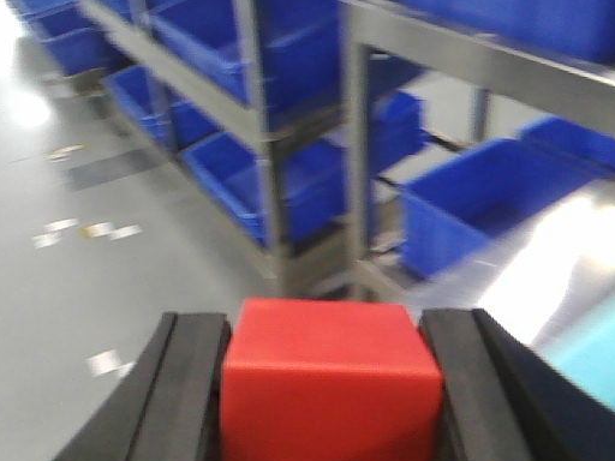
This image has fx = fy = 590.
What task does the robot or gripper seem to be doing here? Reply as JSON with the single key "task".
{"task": "handling a red object near shelves of blue bins"}
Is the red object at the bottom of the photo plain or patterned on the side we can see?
The visible side of the red object is plain, with no clear pattern.
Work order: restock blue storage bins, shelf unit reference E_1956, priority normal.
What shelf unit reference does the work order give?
E_1956
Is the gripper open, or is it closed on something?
The gripper's dark fingers appear closed around the red object between them.
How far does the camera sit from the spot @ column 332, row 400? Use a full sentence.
The distance between the lens and the spot @ column 332, row 400 is 0.095 m.
